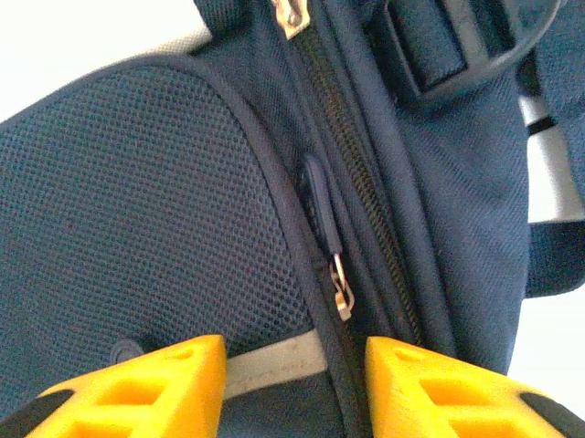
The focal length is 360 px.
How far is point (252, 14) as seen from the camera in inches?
4.08

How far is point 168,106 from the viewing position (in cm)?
10.1

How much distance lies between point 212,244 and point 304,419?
0.052 meters

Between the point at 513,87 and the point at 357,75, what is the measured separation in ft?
0.132

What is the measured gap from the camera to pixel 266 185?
93 mm

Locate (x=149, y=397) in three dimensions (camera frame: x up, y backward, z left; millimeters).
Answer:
(-36, -73, 29)

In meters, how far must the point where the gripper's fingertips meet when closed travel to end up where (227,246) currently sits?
0.033

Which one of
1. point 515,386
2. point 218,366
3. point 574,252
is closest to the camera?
point 515,386

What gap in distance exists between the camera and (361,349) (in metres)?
0.096

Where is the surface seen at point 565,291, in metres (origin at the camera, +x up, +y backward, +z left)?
(-0.022, -0.111, -0.085)

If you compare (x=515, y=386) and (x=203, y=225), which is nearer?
(x=515, y=386)

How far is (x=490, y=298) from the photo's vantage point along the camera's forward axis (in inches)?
3.60

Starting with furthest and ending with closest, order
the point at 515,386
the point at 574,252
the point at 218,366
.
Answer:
the point at 574,252 → the point at 218,366 → the point at 515,386

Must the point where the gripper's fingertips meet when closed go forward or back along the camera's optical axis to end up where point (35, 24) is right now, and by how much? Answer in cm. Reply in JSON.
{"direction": "forward", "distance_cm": 2.2}

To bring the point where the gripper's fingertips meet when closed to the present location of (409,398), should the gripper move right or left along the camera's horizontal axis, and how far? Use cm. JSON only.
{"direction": "right", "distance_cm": 1.9}

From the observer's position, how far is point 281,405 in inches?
3.76

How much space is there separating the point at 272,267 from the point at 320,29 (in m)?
0.063

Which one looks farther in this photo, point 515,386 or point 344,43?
point 344,43

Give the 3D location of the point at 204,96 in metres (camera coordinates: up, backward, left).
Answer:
(0.034, -0.098, 0.023)

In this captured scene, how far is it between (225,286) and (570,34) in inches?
4.64

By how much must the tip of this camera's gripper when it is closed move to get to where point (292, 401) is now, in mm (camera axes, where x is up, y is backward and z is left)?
(-13, 0, 1)

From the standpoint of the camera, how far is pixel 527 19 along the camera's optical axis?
0.274ft

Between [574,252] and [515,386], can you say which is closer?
[515,386]

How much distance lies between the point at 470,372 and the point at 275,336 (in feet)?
0.146

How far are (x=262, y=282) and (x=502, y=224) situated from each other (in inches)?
2.50

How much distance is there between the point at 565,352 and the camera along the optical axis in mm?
112

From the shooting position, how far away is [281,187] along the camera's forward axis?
9.3 cm
